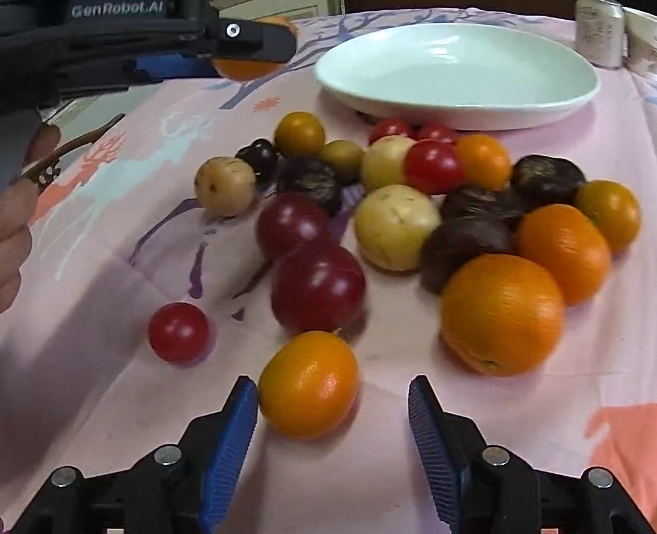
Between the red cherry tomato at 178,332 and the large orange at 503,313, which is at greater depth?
the red cherry tomato
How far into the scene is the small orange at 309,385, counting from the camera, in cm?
approximately 11.0 cm
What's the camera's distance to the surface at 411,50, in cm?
approximately 35.7 cm
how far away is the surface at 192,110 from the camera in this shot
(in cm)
approximately 39.9 cm
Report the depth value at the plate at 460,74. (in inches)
approximately 12.2 in
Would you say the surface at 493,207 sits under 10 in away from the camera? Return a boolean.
true
